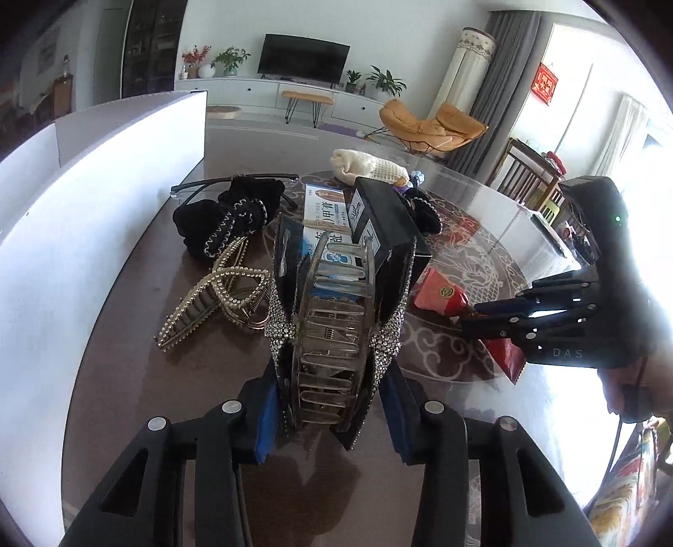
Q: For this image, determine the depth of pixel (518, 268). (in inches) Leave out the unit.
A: 12.6
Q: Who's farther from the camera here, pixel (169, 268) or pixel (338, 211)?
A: pixel (338, 211)
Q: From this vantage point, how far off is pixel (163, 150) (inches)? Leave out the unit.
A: 7.1
